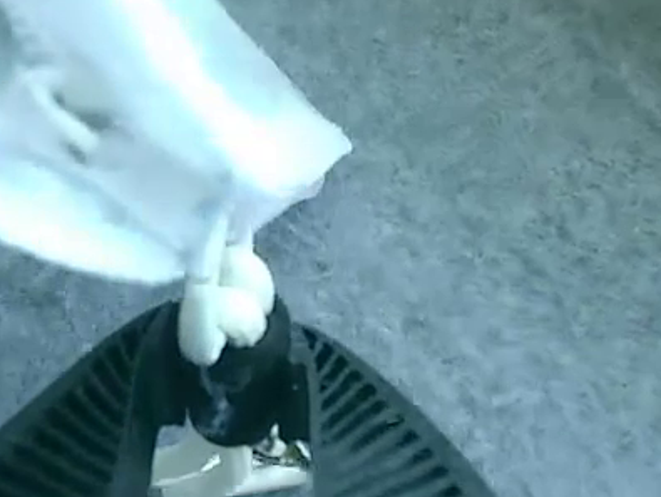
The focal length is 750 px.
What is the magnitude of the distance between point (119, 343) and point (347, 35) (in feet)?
0.695

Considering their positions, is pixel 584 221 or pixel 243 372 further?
pixel 584 221

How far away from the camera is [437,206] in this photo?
26.7 centimetres

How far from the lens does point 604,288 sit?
26.6 cm

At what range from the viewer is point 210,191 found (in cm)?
11.4

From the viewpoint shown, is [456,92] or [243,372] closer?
[243,372]

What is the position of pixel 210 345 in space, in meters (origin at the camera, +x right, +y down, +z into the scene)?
(-0.018, 0.014, 0.113)

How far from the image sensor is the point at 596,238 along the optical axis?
0.906 ft

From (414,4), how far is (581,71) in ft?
0.243

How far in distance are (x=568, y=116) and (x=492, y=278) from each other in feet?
0.281

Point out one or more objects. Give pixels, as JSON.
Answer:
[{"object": "pouch", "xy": [71, 91]}]

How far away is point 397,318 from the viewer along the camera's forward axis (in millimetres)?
242

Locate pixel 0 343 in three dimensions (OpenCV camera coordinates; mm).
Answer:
(-93, 27, 209)

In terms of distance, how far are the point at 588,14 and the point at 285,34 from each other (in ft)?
0.457

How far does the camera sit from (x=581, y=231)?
0.905 ft

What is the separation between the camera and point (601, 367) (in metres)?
0.251

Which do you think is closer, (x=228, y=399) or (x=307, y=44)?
(x=228, y=399)

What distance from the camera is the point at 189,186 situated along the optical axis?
4.43 inches
